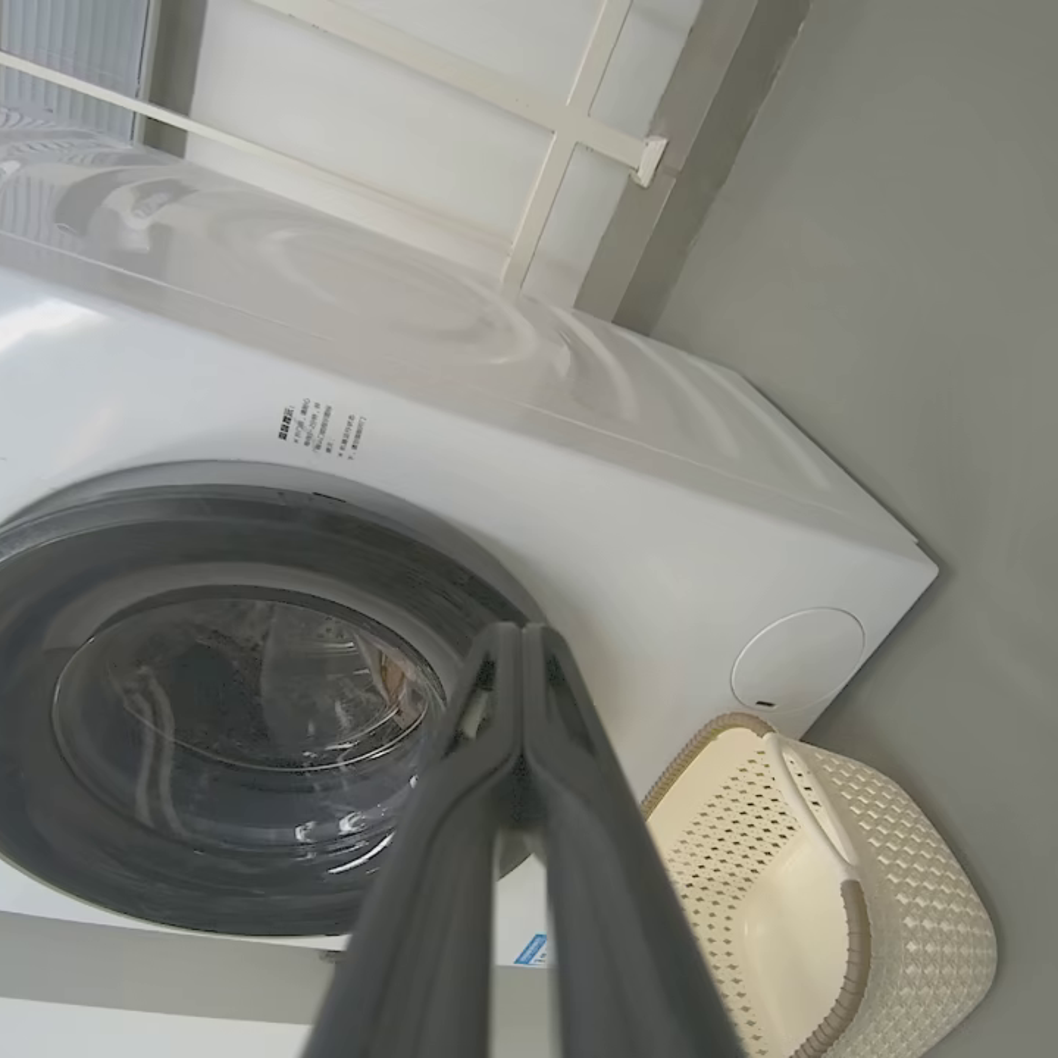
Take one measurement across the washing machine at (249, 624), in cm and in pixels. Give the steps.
Real span ≈ 57.7 cm
Edge pixels: (204, 932), (311, 210)
Apparent span = √((311 - 204)² + (932 - 210)²) = 730 px
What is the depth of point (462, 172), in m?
0.905
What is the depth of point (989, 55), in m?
0.574
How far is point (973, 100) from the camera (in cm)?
57.9
